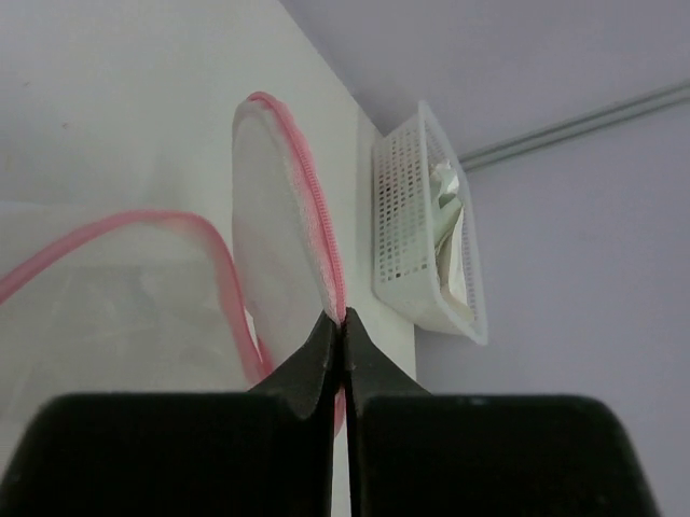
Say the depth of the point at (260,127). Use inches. That's 6.8 in.
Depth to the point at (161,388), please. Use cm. 28.7 cm from the camera.
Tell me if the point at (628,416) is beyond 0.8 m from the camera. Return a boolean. False
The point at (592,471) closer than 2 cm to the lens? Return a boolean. False
